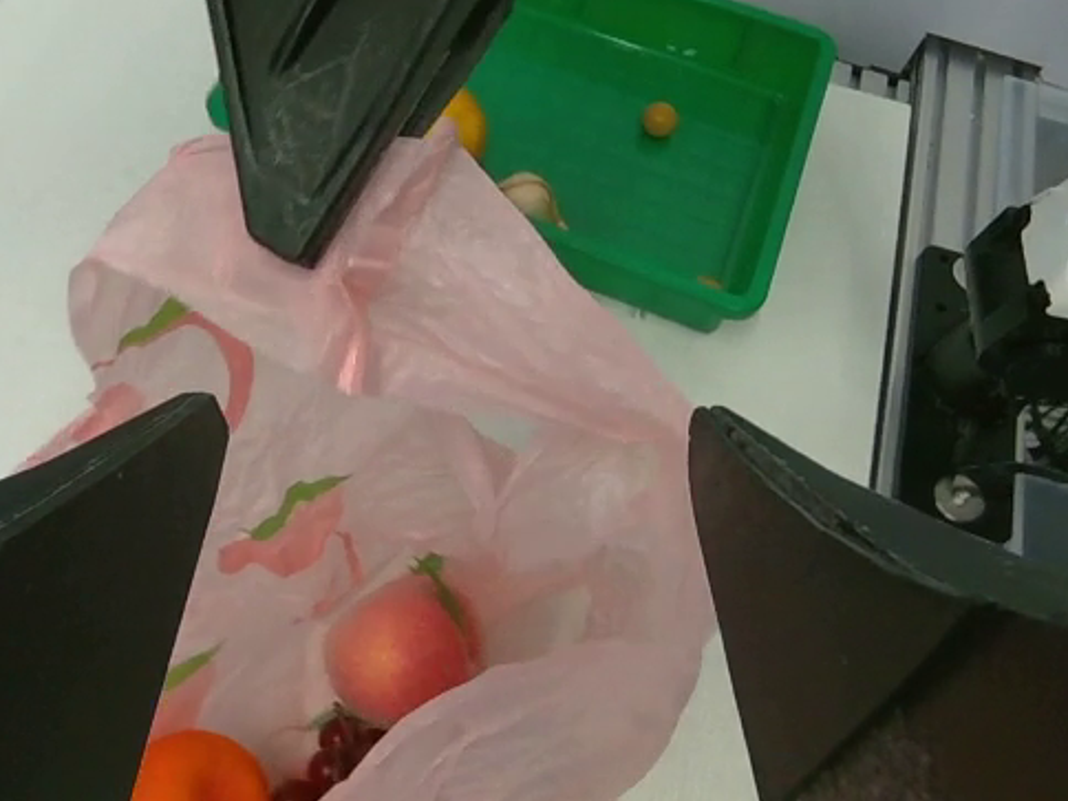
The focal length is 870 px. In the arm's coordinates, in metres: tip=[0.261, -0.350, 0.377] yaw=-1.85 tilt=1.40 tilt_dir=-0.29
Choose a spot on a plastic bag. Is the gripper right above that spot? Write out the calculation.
Plastic bag: pixel (433, 334)
Going straight down, the gripper lands at: (441, 681)
Gap right in the picture ≈ -0.004 m
Gap up in the picture ≈ 0.026 m
Picture right, in the arm's axes = (cos(yaw), sin(yaw)) = (cos(-1.85), sin(-1.85)) = (-0.276, -0.961)
Picture up, in the arm's axes = (-sin(yaw), cos(yaw)) = (0.961, -0.276)
Move = gap right × picture right + gap up × picture up = -0.004 × (-0.276, -0.961) + 0.026 × (0.961, -0.276) = (0.026, -0.003) m
New position = tip + move = (0.261, -0.350) + (0.026, -0.003) = (0.287, -0.353) m
Distance to move = √(0.026² + (-0.003)²) = 0.026 m
Lined up (within 0.02 m)? 0.026 ≥ 0.02, so no
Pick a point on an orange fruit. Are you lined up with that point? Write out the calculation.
Orange fruit: pixel (204, 791)
Going straight down, the gripper lands at: (441, 681)
Gap right in the picture ≈ -0.094 m
Gap up in the picture ≈ -0.055 m
Picture right, in the arm's axes = (cos(yaw), sin(yaw)) = (cos(-1.85), sin(-1.85)) = (-0.276, -0.961)
Picture up, in the arm's axes = (-sin(yaw), cos(yaw)) = (0.961, -0.276)
Move = gap right × picture right + gap up × picture up = -0.094 × (-0.276, -0.961) + (-0.055) × (0.961, -0.276) = (-0.027, 0.106) m
New position = tip + move = (0.261, -0.350) + (-0.027, 0.106) = (0.234, -0.244) m
Distance to move = √((-0.027)² + 0.106²) = 0.109 m
Lined up (within 0.02 m)? 0.109 ≥ 0.02, so no
